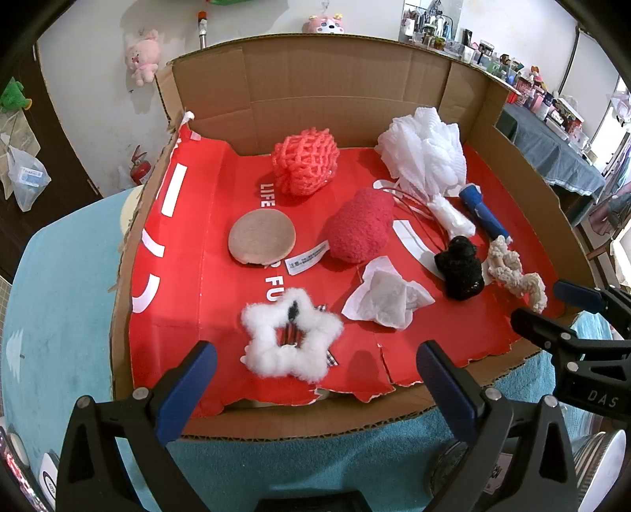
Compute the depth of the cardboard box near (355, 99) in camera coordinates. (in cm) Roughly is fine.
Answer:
20cm.
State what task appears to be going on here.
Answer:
A pair of grippers seems to be about to pick up or sort small items in an open box.
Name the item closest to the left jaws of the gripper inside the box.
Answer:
It is a fluffy white star-shaped ring that looks like a hair scrunchie.
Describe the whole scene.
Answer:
An open cardboard box lined with red printed material sits on a light-blue cloth and holds an assortment of small items, including hair ties, crumpled white material and a round beige pad. Black gripper jaws reach in from the bottom left and the right. Behind the box are a pale wall with small toys and a cluttered table covered in grey cloth.
